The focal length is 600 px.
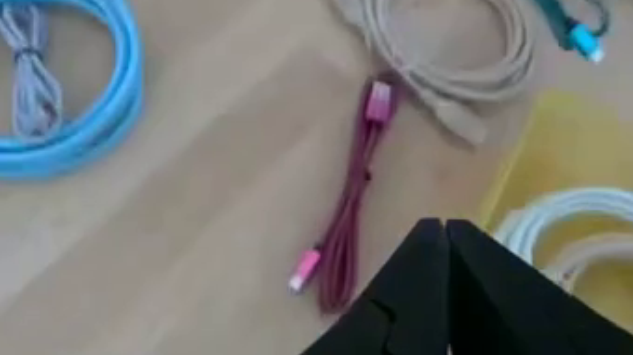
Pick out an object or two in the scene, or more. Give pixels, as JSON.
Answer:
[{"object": "magenta cable", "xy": [352, 192]}, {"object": "beige coiled cable", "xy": [436, 17]}]

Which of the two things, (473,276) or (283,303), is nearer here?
(473,276)

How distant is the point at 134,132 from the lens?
15.02 inches

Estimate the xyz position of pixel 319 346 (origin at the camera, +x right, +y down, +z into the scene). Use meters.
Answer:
(0.001, 0.018, 0.066)

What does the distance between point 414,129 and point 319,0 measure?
12.2 cm

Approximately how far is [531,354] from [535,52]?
44.0 cm

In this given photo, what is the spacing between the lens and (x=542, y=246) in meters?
0.38

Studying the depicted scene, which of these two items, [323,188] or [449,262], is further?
[323,188]

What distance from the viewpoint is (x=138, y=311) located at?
1.123ft

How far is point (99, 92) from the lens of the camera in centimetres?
38.9

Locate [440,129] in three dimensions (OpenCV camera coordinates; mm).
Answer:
(88, -34, 417)

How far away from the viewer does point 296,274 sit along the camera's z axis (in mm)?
354

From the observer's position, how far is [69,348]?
1.084 ft

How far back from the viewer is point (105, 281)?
34.6 centimetres

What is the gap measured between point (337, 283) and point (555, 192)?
15.2cm

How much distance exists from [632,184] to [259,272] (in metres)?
0.26

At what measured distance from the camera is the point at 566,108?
1.250ft
